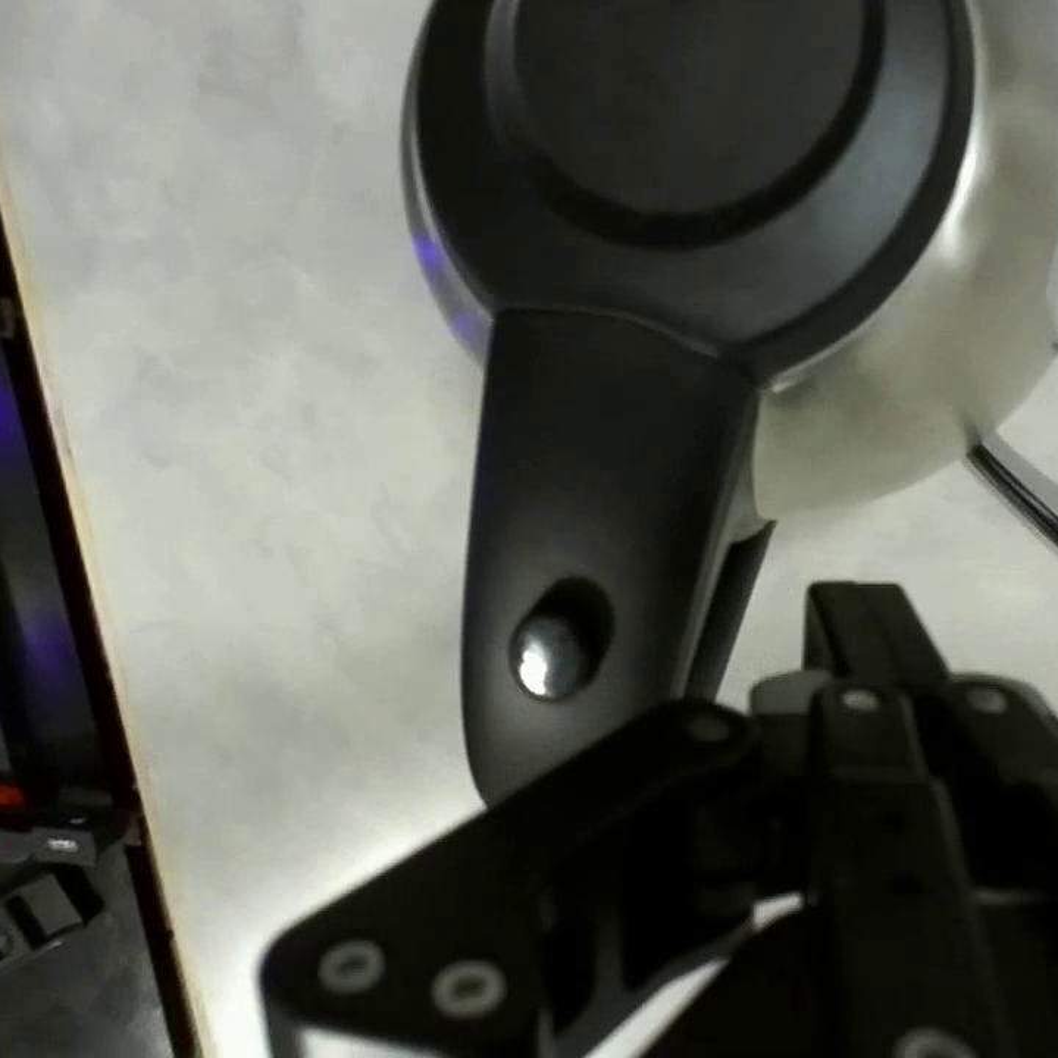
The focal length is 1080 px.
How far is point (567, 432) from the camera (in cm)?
16.1
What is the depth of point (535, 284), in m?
0.160
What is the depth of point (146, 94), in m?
0.413
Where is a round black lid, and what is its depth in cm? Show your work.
Pixel: (686, 159)
Edges: (422, 188), (952, 188)
Apparent size = 952 - 422 = 530 px
Real size ≈ 7.9 cm
Distance from the camera = focal length × real size / apparent size = 1080 × 7.9 / 530 = 16.1 cm
